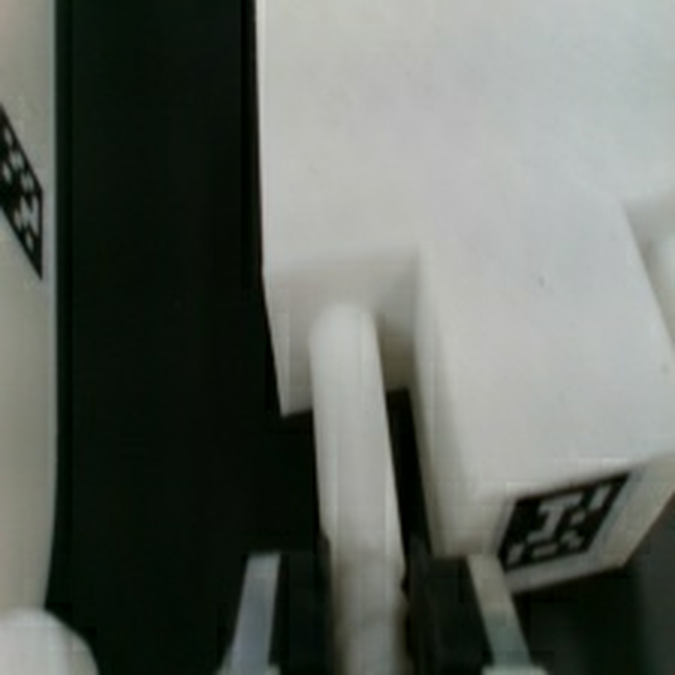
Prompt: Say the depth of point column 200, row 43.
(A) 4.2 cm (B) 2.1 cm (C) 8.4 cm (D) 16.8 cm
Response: D

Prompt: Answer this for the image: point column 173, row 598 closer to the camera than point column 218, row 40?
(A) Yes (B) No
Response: A

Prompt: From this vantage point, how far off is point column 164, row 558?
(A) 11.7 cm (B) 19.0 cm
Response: A

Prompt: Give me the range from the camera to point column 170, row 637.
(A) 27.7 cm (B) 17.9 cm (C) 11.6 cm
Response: C

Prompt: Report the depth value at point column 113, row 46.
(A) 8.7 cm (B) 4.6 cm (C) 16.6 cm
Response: C

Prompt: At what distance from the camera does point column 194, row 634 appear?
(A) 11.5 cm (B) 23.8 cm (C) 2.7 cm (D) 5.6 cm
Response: A

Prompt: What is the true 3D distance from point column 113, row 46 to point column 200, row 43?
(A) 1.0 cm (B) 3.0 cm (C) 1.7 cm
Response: B

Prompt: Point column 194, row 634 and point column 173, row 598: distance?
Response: 0.7 cm.

